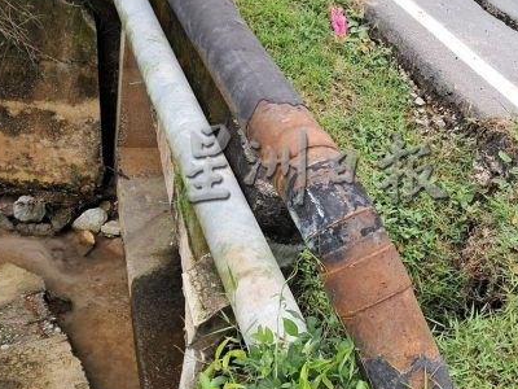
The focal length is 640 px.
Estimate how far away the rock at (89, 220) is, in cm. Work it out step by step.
Edges: (74, 220), (107, 220)
Actual span ≈ 27.5 cm
Span in pixels = 107 − 74 = 33 px
Depth = focal length × actual span ÷ span in pixels = 640 × 27.5 ÷ 33 = 533.3 cm
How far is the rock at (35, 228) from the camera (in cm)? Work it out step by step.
Edges: (15, 230), (53, 229)
Actual span ≈ 30.7 cm
Span in pixels = √((53 − 15)² + (230 − 229)²) = 38 px
Depth = focal length × actual span ÷ span in pixels = 640 × 30.7 ÷ 38 = 517.1 cm
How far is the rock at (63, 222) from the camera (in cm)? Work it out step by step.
Edges: (51, 227), (73, 210)
Actual span ≈ 23.5 cm
Span in pixels = √((73 − 51)² + (227 − 210)²) = 28 px
Depth = focal length × actual span ÷ span in pixels = 640 × 23.5 ÷ 28 = 537.1 cm
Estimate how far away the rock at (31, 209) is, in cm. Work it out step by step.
Edges: (12, 209), (46, 209)
Actual span ≈ 27.8 cm
Span in pixels = 46 − 12 = 34 px
Depth = focal length × actual span ÷ span in pixels = 640 × 27.8 ÷ 34 = 523.3 cm
